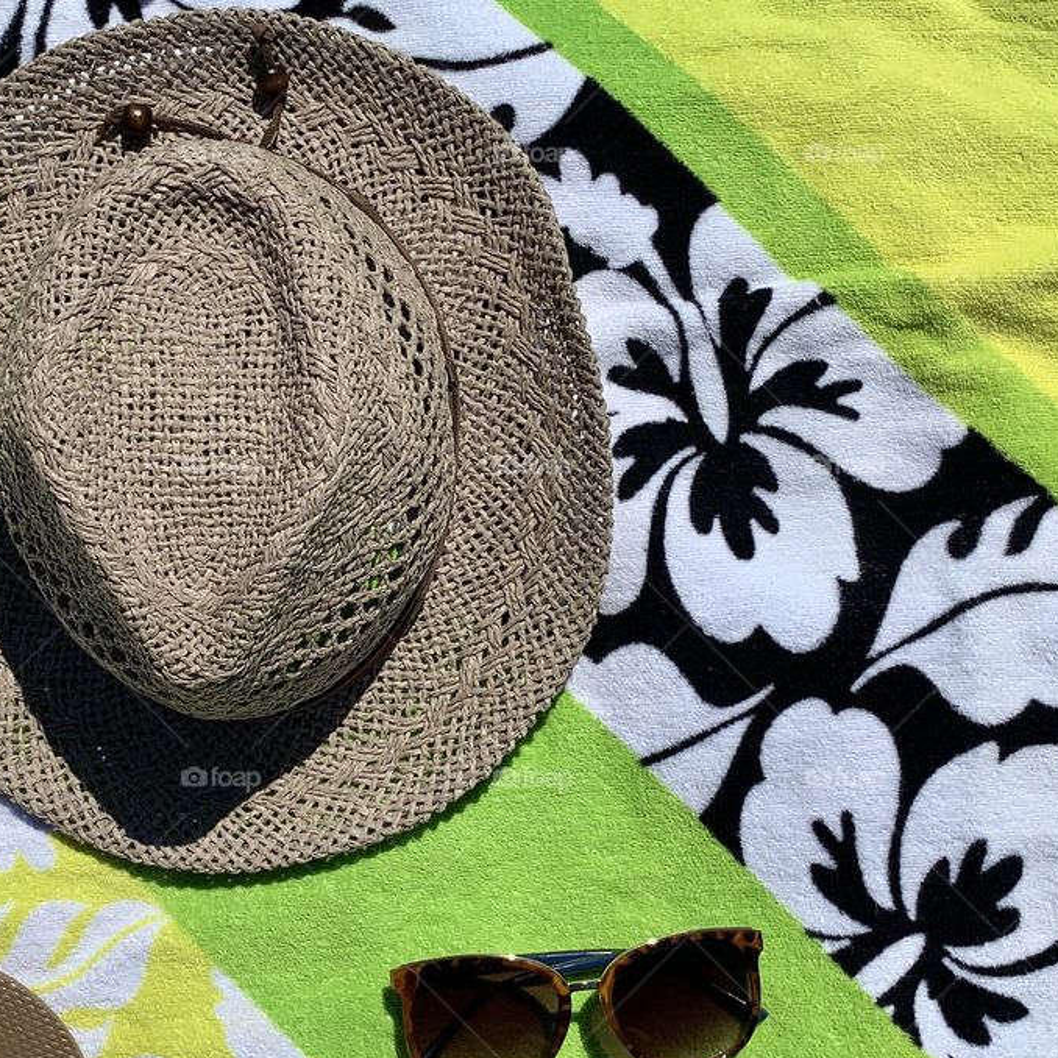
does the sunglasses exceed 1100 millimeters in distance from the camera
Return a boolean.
false
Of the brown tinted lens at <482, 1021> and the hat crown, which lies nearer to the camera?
hat crown
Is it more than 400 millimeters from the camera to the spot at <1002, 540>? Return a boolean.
true
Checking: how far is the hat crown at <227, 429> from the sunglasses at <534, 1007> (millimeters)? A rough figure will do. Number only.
276
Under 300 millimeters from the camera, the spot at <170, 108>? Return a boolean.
false
